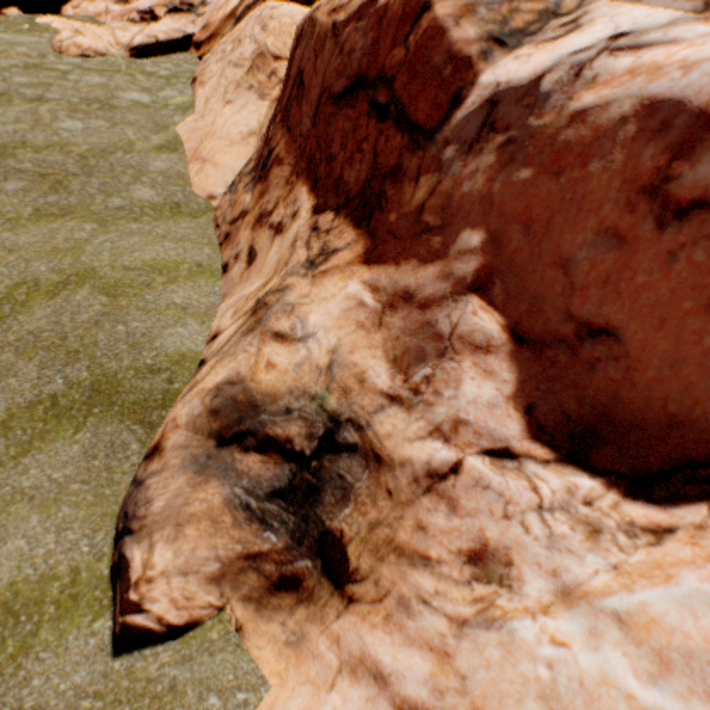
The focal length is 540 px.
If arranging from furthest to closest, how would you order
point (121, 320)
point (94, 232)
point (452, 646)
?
point (94, 232), point (121, 320), point (452, 646)

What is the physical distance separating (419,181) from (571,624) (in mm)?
5342

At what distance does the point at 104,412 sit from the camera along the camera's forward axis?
877cm

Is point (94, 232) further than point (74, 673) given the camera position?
Yes

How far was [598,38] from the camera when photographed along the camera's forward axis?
5999mm

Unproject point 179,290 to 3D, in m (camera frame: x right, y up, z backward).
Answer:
(-3.59, 1.32, -10.63)

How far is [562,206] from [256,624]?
6103 millimetres

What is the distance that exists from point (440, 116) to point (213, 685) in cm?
762

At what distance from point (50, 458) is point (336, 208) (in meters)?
6.15

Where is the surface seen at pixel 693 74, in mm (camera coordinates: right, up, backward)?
(2888, 2451, -5059)

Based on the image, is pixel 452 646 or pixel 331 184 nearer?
pixel 452 646

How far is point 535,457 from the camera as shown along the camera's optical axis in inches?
235

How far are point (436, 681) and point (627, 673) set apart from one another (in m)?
1.75

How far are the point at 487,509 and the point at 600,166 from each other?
11.9 ft

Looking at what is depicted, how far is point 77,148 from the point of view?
46.2 ft

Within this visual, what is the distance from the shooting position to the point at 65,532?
7534mm

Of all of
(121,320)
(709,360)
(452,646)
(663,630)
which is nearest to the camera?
(663,630)

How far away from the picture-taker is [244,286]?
1011 centimetres

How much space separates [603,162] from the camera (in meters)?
5.56

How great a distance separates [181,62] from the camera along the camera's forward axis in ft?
66.6

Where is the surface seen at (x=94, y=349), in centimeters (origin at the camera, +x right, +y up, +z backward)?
(-474, 10, -933)

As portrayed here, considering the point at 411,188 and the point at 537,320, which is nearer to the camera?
the point at 537,320

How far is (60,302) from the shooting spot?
10.1 m
